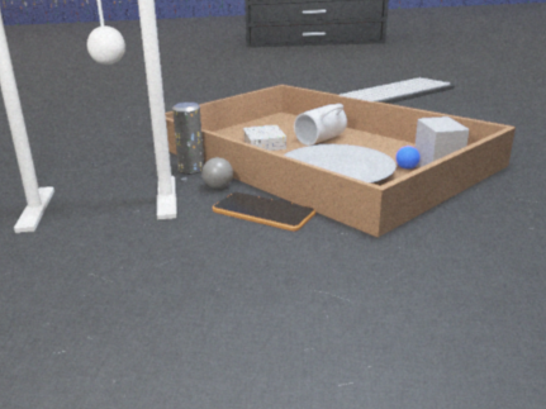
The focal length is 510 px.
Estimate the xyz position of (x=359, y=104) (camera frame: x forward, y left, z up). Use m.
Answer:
(1.202, -0.197, 0.232)

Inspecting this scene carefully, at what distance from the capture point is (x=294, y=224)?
783mm

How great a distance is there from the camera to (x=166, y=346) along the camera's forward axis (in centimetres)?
54.5

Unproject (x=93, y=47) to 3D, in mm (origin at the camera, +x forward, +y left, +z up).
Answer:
(740, 271, 238)

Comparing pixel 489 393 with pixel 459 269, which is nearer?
pixel 489 393

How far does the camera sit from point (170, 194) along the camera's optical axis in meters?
0.878

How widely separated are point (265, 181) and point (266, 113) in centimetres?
48.7

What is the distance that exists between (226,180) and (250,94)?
1.493 feet

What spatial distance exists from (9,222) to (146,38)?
382 millimetres

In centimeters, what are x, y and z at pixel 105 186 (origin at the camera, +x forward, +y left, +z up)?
(94.7, 32.0, 3.4)

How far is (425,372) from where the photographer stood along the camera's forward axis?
20.41 inches

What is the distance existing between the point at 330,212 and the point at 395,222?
9.9cm

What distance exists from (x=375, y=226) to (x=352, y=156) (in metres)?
0.310

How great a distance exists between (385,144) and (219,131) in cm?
39.4

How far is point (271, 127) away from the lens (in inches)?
45.86

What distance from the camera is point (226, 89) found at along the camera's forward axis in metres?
1.688

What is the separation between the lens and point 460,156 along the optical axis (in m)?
0.866

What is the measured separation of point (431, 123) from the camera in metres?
0.961

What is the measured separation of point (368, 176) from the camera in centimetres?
94.8
